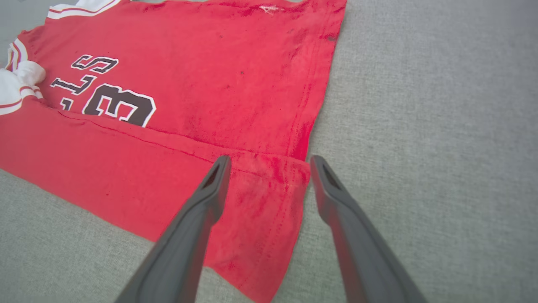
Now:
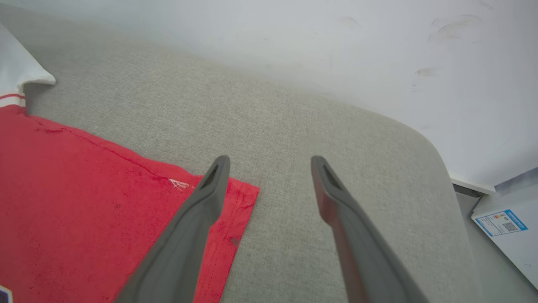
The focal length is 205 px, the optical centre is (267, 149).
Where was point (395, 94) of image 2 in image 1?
out of view
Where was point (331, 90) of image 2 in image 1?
out of view
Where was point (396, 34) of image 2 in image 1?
out of view
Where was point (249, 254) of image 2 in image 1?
[370, 146]
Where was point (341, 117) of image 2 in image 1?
out of view
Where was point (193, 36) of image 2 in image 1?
out of view
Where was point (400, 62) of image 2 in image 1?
out of view
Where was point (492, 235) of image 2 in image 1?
out of view
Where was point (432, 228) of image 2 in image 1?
out of view
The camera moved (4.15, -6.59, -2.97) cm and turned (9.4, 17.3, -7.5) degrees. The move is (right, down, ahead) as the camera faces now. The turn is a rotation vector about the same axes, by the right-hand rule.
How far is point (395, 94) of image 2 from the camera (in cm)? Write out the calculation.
In image 1: out of view, so can't triangulate
Depth by eye ≈ 49.1 cm
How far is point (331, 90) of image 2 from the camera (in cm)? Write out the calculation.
In image 1: out of view, so can't triangulate
Depth by eye ≈ 52.3 cm
